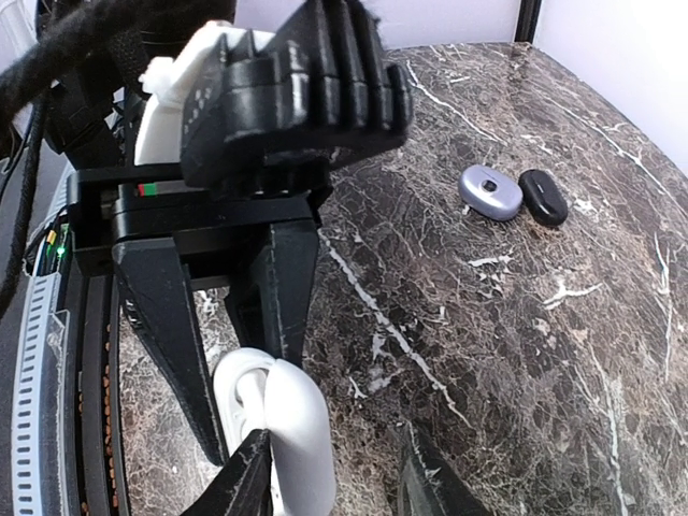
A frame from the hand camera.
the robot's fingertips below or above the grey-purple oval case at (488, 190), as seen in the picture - below
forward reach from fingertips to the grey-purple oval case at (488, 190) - 9.6 inches
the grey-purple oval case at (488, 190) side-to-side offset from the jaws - right 5.5 inches
